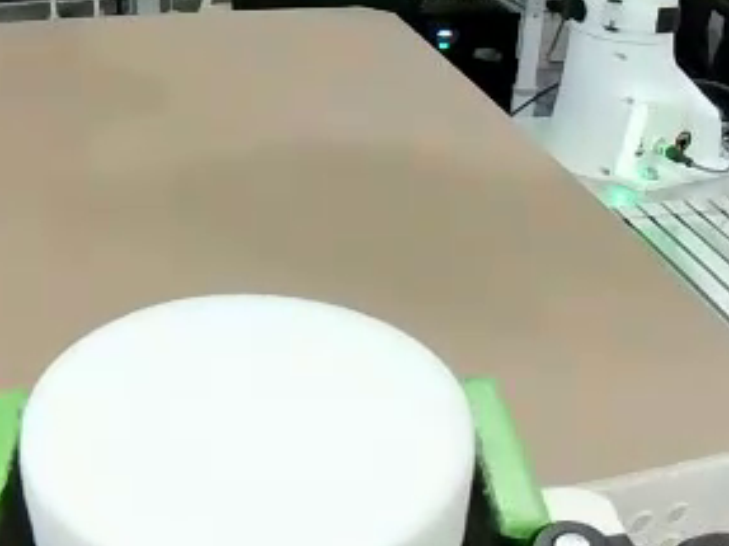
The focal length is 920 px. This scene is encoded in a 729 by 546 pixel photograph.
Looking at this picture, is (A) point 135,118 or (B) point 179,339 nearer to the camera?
(B) point 179,339

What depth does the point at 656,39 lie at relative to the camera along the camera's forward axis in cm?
86.2

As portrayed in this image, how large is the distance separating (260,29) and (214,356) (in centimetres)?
83.2

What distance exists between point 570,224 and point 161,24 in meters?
0.546

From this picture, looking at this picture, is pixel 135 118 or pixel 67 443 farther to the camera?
pixel 135 118

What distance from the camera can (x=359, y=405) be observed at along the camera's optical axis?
111 mm

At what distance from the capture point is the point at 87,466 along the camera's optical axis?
0.321ft

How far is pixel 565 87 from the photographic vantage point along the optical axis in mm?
924

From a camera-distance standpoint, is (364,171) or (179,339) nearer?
(179,339)

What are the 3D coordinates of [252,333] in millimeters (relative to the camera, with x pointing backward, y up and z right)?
(-123, -8, -15)

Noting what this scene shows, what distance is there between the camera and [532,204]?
575mm

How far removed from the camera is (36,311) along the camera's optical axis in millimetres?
434

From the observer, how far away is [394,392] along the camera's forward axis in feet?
0.371

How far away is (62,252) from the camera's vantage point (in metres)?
0.489

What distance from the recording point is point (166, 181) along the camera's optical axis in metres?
0.577

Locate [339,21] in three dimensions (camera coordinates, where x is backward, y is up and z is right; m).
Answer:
(-0.959, 0.268, -0.024)

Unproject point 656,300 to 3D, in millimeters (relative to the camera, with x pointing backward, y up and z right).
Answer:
(-476, -17, 156)

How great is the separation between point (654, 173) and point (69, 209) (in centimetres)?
60.2

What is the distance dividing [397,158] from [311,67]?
22.0cm

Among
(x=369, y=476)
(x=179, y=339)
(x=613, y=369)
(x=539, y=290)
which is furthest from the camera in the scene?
(x=539, y=290)

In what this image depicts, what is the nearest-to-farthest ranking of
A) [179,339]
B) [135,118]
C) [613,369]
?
[179,339]
[613,369]
[135,118]

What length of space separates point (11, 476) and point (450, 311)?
1.174ft

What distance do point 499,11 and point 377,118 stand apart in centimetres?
228.3
